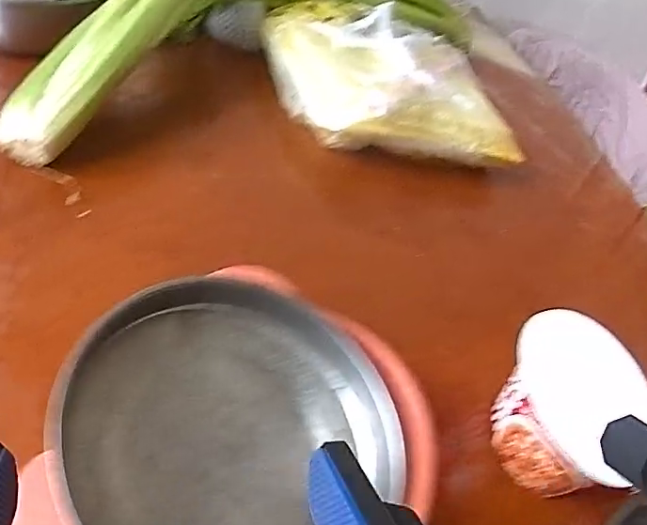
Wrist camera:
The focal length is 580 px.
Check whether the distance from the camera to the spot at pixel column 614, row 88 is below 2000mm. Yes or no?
yes
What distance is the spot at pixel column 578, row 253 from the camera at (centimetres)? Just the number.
49.1
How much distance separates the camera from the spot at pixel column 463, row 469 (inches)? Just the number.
11.1
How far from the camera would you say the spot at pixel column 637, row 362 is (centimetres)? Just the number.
41.9
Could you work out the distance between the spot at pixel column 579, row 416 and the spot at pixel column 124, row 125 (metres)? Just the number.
0.343
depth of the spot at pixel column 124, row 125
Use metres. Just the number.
0.373
